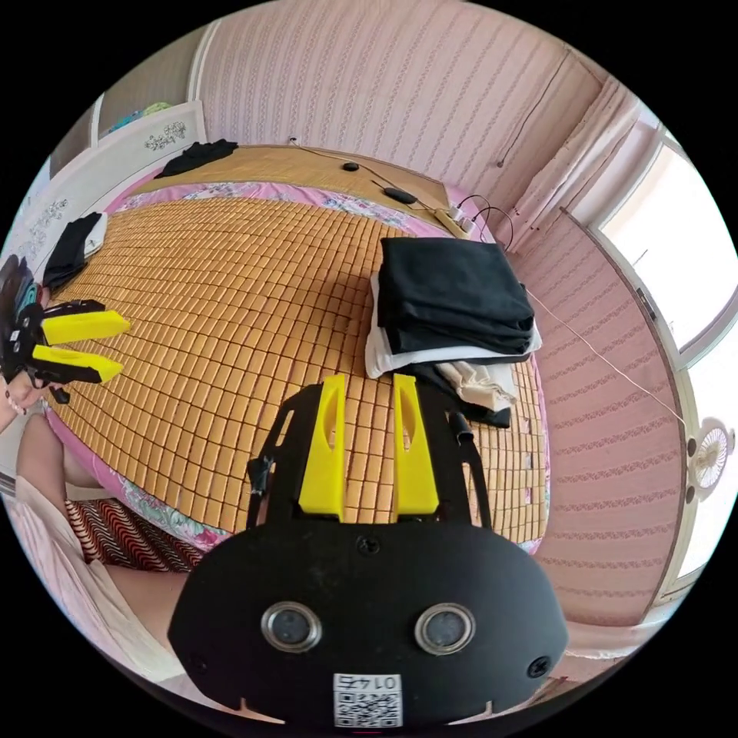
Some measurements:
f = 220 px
Measured from the camera, the farther of the black garment at (453,293) and the power strip at (457,222) is the power strip.
Measured from the camera, the farther of the surface at (251,546) and the surface at (497,521) is the surface at (497,521).
The camera sees the surface at (221,387) at a depth of 30.5 centimetres.
Between the power strip at (457,222) and the surface at (412,266), the distance is 66.9 centimetres.
